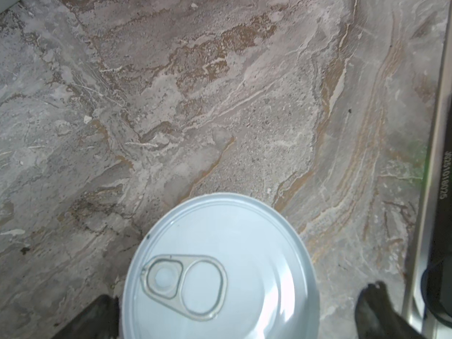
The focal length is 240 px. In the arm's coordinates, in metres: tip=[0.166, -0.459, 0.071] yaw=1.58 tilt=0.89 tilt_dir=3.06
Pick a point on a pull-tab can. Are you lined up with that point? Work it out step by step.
Pull-tab can: at (220, 287)
Where the gripper would land if lowered straight down: (231, 306)
Offset right in the image: about -0.004 m
Offset up in the image: about 0.006 m
Image right, in the arm's axes = (cos(yaw), sin(yaw)) = (cos(1.58), sin(1.58)) = (-0.009, 1.000)
Image up, in the arm's axes = (-sin(yaw), cos(yaw)) = (-1.000, -0.009)
Move = offset right * image right + offset up * image up = -0.004 * (-0.009, 1.000) + 0.006 * (-1.000, -0.009) = (-0.006, -0.004) m
Target = tip + move = (0.166, -0.459) + (-0.006, -0.004) = (0.160, -0.463) m
Distance to move = sqrt((-0.006)^2 + (-0.004)^2) = 0.007 m
Lined up (within 0.02 m)? 0.007 < 0.02, so yes
